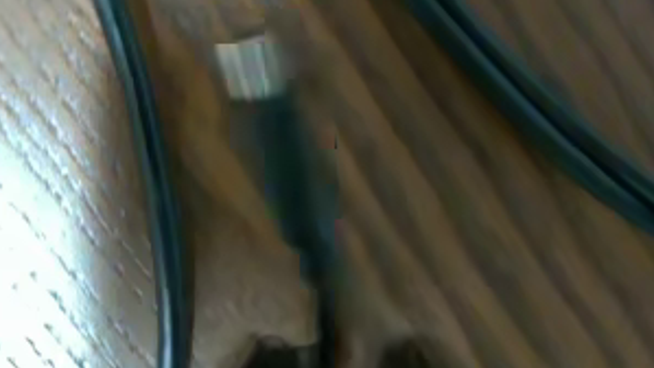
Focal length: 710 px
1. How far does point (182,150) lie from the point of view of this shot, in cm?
It's roughly 11.4 cm from the lens.
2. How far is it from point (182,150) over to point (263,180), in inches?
It's about 0.6 in.
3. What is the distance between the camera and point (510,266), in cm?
I'd estimate 13.3 cm.
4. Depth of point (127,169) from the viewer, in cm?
That's 11.3 cm.
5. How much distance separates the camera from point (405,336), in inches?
Point (405,336) sits about 5.2 in away.
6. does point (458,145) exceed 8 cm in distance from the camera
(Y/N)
Y
